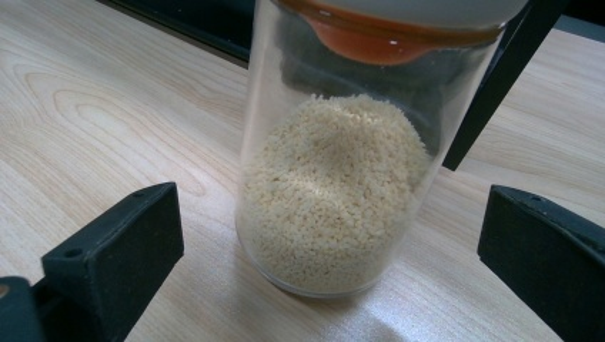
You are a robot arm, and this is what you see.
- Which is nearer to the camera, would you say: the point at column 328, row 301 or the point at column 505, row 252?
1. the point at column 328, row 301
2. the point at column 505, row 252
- 2. the point at column 505, row 252
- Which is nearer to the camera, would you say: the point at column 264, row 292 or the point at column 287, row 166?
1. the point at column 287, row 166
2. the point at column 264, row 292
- 1. the point at column 287, row 166
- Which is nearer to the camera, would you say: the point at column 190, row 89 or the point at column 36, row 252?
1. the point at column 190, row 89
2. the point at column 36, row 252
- 2. the point at column 36, row 252
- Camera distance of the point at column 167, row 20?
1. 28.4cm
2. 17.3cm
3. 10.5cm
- 1. 28.4cm
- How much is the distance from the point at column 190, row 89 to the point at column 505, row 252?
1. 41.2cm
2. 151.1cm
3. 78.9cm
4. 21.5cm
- 4. 21.5cm
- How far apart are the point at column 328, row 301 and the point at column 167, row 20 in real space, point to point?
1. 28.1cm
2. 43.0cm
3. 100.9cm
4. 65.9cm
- 1. 28.1cm
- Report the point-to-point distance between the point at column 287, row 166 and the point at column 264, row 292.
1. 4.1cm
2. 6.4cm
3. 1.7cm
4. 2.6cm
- 2. 6.4cm
